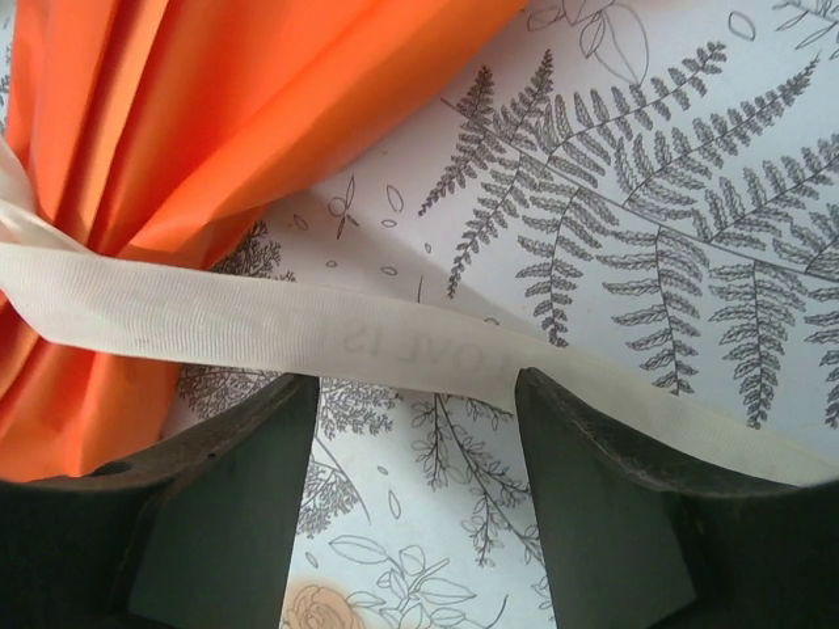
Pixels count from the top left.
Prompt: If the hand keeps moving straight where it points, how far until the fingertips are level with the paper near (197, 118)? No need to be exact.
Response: 5 cm in the pointing direction.

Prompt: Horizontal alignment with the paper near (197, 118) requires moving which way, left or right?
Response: Left, no doubt.

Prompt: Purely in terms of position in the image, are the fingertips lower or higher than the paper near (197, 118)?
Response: In the image, the fingertips appear lower than the paper near (197, 118).

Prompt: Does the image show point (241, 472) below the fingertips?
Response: Yes.

